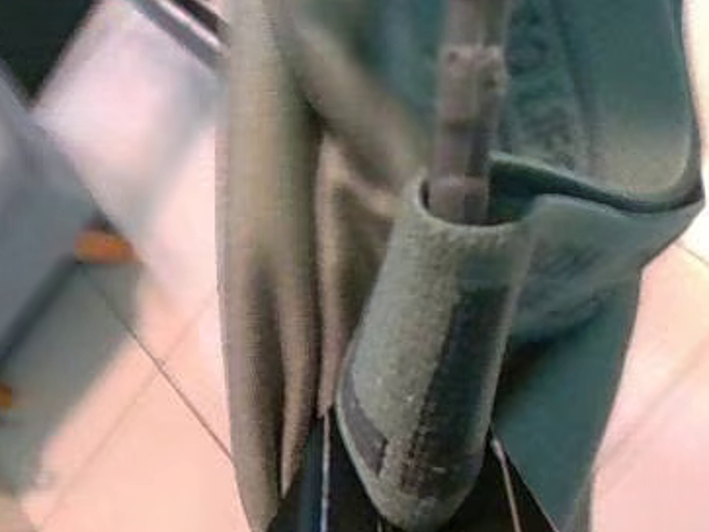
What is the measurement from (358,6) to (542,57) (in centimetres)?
3.2

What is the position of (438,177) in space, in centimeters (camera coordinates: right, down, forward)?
(0.7, -0.8, 6.8)

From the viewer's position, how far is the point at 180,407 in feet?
3.390

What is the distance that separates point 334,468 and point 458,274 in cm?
2.4

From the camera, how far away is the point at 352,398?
7.5cm

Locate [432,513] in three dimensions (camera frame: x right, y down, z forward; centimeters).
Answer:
(0.7, 2.2, 7.1)

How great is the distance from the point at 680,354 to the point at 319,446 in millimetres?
773

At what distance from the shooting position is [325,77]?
0.099 m

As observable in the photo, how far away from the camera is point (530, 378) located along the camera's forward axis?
104mm

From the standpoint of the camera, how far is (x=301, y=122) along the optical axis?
0.340 feet

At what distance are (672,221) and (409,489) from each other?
65 millimetres

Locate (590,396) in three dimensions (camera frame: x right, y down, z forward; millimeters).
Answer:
(33, 18, 110)

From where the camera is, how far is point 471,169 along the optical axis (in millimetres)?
67

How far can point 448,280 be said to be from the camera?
6.4 centimetres

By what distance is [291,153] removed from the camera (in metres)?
0.104

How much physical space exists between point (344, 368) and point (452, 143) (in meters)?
0.027

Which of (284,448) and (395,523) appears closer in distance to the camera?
(395,523)

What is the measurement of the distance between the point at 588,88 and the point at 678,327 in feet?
2.387

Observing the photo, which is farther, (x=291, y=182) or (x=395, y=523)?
(x=291, y=182)

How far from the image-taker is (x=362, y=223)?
0.333 ft

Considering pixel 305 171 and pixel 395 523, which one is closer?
pixel 395 523
